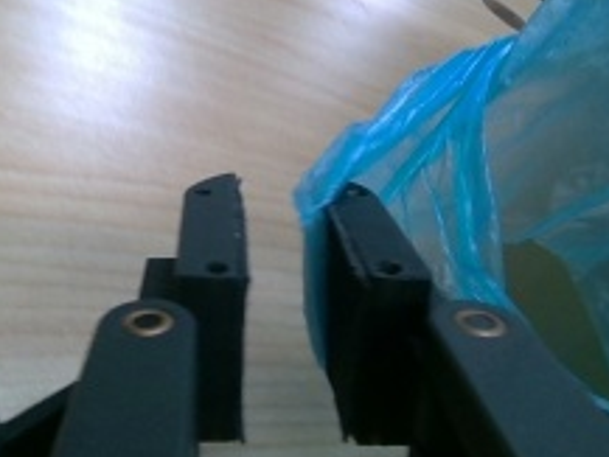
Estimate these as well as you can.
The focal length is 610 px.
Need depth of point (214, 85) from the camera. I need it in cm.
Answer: Close to 21.6 cm.
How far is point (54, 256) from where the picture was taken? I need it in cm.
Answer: I'd estimate 13.7 cm.
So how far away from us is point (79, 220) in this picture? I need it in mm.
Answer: About 147 mm.
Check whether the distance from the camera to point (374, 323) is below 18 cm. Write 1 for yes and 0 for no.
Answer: 1
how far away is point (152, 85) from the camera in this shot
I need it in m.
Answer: That's 0.197 m.
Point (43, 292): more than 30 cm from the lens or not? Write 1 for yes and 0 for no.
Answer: 0
